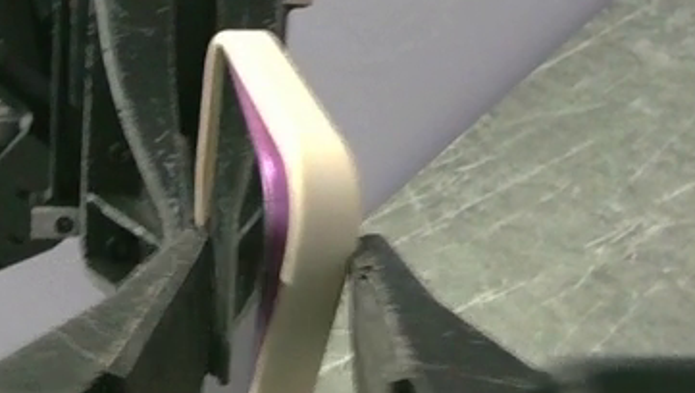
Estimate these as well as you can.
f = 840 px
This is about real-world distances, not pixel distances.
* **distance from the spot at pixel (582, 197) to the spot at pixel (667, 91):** 10.5 centimeters
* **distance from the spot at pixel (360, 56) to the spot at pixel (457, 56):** 9.1 centimeters
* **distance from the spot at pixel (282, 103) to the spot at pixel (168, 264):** 4.0 centimeters
